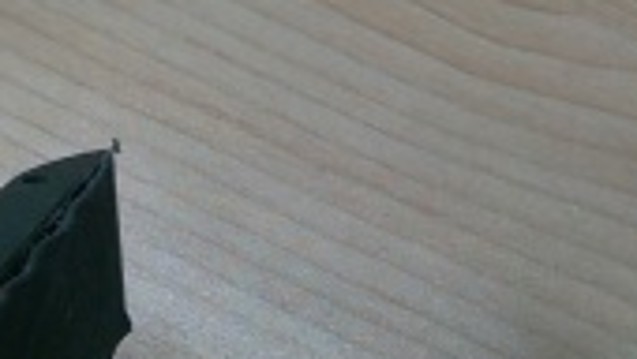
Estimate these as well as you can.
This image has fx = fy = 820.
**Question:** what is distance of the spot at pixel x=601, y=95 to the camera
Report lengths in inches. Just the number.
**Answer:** 6

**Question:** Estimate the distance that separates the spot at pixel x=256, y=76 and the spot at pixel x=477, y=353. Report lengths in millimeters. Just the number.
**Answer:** 59

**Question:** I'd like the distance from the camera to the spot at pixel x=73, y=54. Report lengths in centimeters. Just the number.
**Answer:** 14

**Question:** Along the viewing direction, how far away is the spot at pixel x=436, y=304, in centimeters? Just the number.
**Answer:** 13

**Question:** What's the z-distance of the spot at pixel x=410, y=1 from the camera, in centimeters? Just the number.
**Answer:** 15

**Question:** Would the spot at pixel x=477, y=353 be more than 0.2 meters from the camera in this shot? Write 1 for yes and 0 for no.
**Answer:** 0

